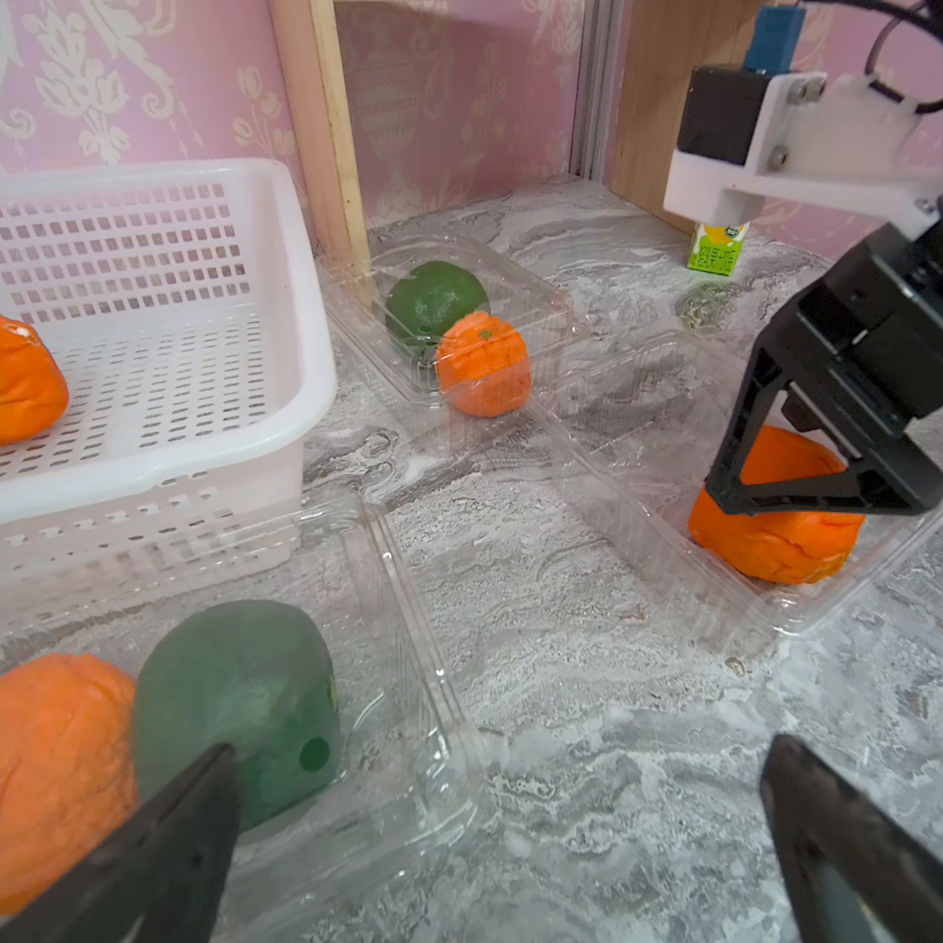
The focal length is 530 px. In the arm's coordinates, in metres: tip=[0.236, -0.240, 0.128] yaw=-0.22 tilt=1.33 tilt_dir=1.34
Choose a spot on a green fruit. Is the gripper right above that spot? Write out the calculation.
Green fruit: pixel (235, 679)
Going straight down, the gripper lands at: (492, 922)
Gap right in the image ≈ -0.080 m
Gap up in the image ≈ 0.042 m
Image right, in the arm's axes = (cos(yaw), sin(yaw)) = (cos(-0.22), sin(-0.22)) = (0.976, -0.218)
Image up, in the arm's axes = (-sin(yaw), cos(yaw)) = (0.218, 0.976)
Move = gap right × image right + gap up × image up = -0.080 × (0.976, -0.218) + 0.042 × (0.218, 0.976) = (-0.069, 0.058) m
Goal = tip + move = (0.236, -0.240) + (-0.069, 0.058) = (0.167, -0.182) m
Length of the move = √((-0.069)² + 0.058²) = 0.090 m
Lined up (within 0.02 m)? 0.090 ≥ 0.02, so no
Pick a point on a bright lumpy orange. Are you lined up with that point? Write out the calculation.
Bright lumpy orange: pixel (20, 790)
Going straight down, the gripper lands at: (492, 922)
Gap right in the image ≈ -0.134 m
Gap up in the image ≈ 0.016 m
Image right, in the arm's axes = (cos(yaw), sin(yaw)) = (cos(-0.22), sin(-0.22)) = (0.976, -0.218)
Image up, in the arm's axes = (-sin(yaw), cos(yaw)) = (0.218, 0.976)
Move = gap right × image right + gap up × image up = -0.134 × (0.976, -0.218) + 0.016 × (0.218, 0.976) = (-0.127, 0.045) m
Goal = tip + move = (0.236, -0.240) + (-0.127, 0.045) = (0.109, -0.195) m
Length of the move = √((-0.127)² + 0.045²) = 0.135 m
Lined up (within 0.02 m)? 0.135 ≥ 0.02, so no
